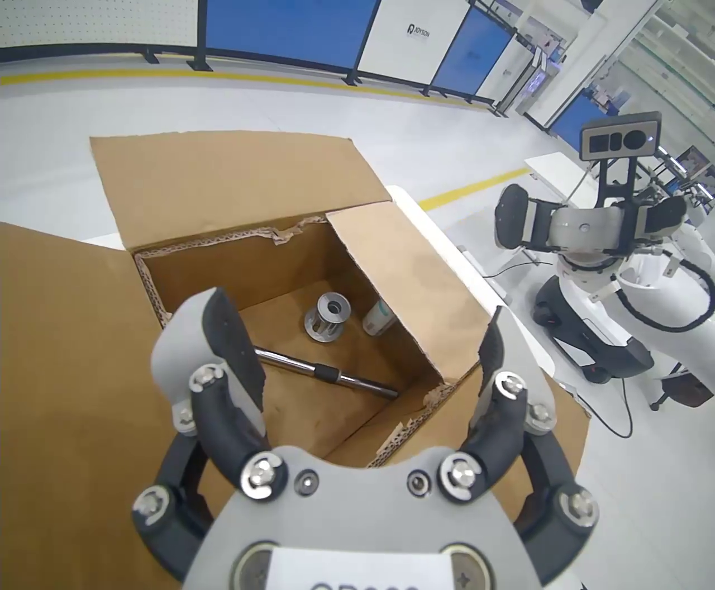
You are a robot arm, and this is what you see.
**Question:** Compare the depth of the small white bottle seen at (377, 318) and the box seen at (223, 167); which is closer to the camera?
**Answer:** The box

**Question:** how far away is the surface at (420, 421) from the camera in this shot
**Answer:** Around 0.229 m

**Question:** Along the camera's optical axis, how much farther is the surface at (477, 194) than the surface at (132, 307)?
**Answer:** Around 2.152 m

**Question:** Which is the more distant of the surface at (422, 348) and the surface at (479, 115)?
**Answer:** The surface at (479, 115)

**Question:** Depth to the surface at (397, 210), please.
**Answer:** Around 0.373 m

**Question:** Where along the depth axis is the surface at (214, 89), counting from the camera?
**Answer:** Around 1.628 m

